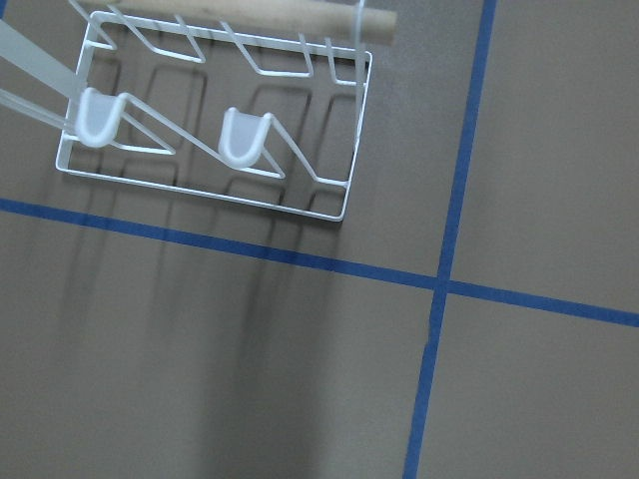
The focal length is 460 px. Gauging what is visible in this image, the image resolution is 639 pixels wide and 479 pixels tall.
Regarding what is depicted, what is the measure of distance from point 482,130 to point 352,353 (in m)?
0.20

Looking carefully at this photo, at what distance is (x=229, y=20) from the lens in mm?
197

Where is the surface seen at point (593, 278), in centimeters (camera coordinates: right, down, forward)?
(20.3, 3.0, 34.4)

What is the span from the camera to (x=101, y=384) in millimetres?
356

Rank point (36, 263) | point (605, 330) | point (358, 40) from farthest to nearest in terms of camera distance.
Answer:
point (36, 263) > point (605, 330) > point (358, 40)

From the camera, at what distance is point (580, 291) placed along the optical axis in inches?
13.52

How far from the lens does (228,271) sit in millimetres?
358

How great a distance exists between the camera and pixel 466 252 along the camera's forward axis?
1.148 feet

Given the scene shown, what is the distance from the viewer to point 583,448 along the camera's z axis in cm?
33.4

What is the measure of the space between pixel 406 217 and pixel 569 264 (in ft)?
0.41

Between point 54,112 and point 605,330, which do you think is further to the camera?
point 54,112

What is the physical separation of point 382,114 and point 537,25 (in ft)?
0.46

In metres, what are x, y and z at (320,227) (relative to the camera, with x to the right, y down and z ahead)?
(0.000, -0.009, 0.357)

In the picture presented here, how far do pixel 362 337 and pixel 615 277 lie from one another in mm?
193

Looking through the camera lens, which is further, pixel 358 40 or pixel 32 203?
pixel 32 203

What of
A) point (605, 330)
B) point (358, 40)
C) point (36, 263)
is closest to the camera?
point (358, 40)

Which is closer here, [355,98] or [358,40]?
[358,40]

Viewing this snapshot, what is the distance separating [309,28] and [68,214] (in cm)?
27.3

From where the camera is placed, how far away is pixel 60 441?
1.161 feet

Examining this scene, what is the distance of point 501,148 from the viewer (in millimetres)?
355

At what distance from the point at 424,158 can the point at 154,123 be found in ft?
0.71

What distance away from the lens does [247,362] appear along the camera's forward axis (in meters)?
0.35

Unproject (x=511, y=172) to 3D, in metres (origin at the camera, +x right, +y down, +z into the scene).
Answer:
(0.146, -0.051, 0.353)
